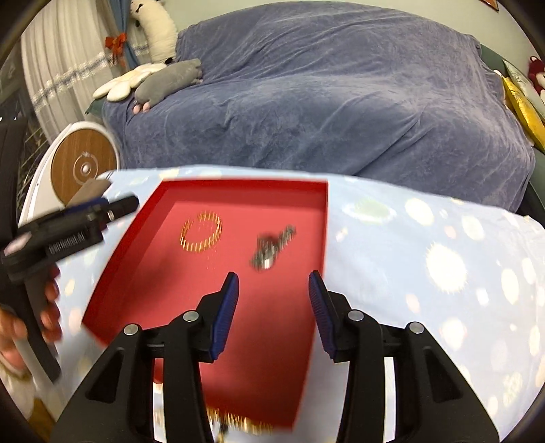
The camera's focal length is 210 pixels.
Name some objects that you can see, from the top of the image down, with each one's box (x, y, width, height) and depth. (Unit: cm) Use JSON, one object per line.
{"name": "gray plush toy", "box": [133, 59, 69, 55], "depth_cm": 86.6}
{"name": "white plush toy", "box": [93, 63, 73, 39], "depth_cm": 78.2}
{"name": "red box", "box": [83, 179, 245, 249], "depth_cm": 22.7}
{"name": "gold beaded jewelry", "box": [180, 211, 42, 42], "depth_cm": 25.3}

